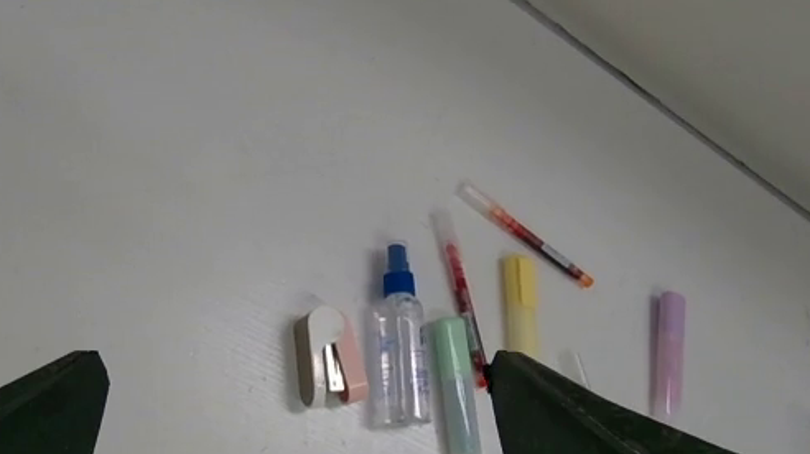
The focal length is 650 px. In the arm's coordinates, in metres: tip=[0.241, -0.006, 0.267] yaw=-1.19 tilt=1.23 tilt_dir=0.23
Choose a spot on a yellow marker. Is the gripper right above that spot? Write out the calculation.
Yellow marker: at (517, 268)
Going straight down, the gripper lands at: (148, 450)
Gap right in the image ~ 0.275 m
Gap up in the image ~ 0.145 m
Image right, in the arm's axes = (cos(yaw), sin(yaw)) = (cos(-1.19), sin(-1.19)) = (0.372, -0.928)
Image up, in the arm's axes = (-sin(yaw), cos(yaw)) = (0.928, 0.372)
Move = gap right * image right + gap up * image up = 0.275 * (0.372, -0.928) + 0.145 * (0.928, 0.372) = (0.237, -0.201) m
Goal = tip + move = (0.241, -0.006) + (0.237, -0.201) = (0.478, -0.207) m
Distance to move = sqrt(0.237**2 + (-0.201)**2) = 0.311 m
Lined up (within 0.02 m)? 0.311 >= 0.02, so no
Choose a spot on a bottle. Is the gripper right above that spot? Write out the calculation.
Bottle: at (404, 384)
Going straight down, the gripper lands at: (148, 450)
Gap right in the image ~ 0.175 m
Gap up in the image ~ 0.050 m
Image right, in the arm's axes = (cos(yaw), sin(yaw)) = (cos(-1.19), sin(-1.19)) = (0.372, -0.928)
Image up, in the arm's axes = (-sin(yaw), cos(yaw)) = (0.928, 0.372)
Move = gap right * image right + gap up * image up = 0.175 * (0.372, -0.928) + 0.050 * (0.928, 0.372) = (0.111, -0.144) m
Goal = tip + move = (0.241, -0.006) + (0.111, -0.144) = (0.352, -0.150) m
Distance to move = sqrt(0.111**2 + (-0.144)**2) = 0.182 m
Lined up (within 0.02 m)? 0.182 >= 0.02, so no
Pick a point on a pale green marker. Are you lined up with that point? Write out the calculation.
Pale green marker: at (446, 333)
Going straight down, the gripper lands at: (148, 450)
Gap right in the image ~ 0.207 m
Gap up in the image ~ 0.087 m
Image right, in the arm's axes = (cos(yaw), sin(yaw)) = (cos(-1.19), sin(-1.19)) = (0.372, -0.928)
Image up, in the arm's axes = (-sin(yaw), cos(yaw)) = (0.928, 0.372)
Move = gap right * image right + gap up * image up = 0.207 * (0.372, -0.928) + 0.087 * (0.928, 0.372) = (0.158, -0.160) m
Goal = tip + move = (0.241, -0.006) + (0.158, -0.160) = (0.399, -0.166) m
Distance to move = sqrt(0.158**2 + (-0.160)**2) = 0.225 m
Lined up (within 0.02 m)? 0.225 >= 0.02, so no
